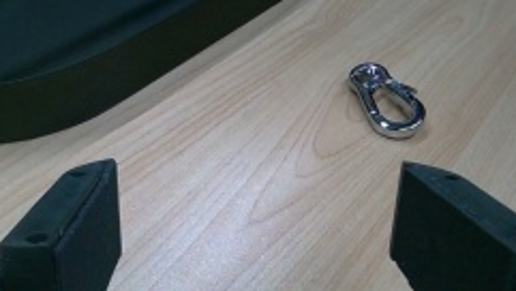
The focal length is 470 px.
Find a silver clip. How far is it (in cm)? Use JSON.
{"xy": [371, 78], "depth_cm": 22.1}
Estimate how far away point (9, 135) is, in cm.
20.3
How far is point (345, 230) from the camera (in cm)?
17.0
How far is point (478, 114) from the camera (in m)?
0.214
